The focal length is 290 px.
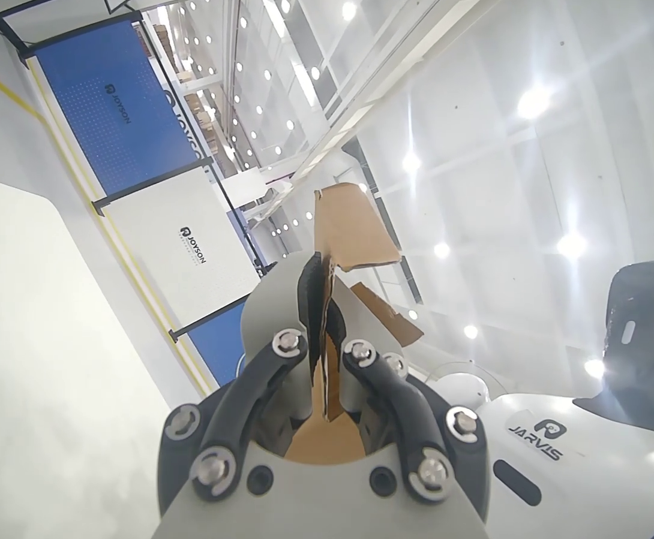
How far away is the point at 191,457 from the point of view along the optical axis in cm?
6.1

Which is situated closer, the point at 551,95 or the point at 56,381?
the point at 56,381

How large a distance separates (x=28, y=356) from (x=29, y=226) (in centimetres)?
24.2

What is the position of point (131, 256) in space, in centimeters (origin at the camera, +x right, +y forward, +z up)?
(-191.9, 274.7, 13.1)

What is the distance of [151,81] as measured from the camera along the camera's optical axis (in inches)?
105.28

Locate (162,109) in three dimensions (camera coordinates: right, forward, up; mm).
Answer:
(-1589, 2728, 1554)

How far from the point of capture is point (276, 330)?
0.10 meters

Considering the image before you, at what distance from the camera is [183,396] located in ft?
8.14

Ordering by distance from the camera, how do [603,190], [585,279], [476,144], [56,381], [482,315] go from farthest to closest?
[482,315] > [476,144] > [585,279] > [603,190] > [56,381]

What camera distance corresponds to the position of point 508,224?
11.590 ft

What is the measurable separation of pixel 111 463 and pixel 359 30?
4.98 metres

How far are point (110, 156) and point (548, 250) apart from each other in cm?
473.0

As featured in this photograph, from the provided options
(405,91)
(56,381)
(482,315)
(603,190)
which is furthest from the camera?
(482,315)

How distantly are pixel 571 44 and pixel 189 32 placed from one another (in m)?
6.67

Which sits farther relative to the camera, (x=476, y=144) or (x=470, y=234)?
(x=470, y=234)

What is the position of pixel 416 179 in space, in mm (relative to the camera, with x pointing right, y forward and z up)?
(1379, 4472, 1392)

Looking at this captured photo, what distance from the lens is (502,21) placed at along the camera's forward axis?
2644 mm

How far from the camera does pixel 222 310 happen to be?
9.811 ft

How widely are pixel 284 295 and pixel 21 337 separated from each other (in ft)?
1.35

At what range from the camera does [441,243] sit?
458.3 cm

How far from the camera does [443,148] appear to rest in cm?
384.1

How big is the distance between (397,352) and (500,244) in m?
4.30
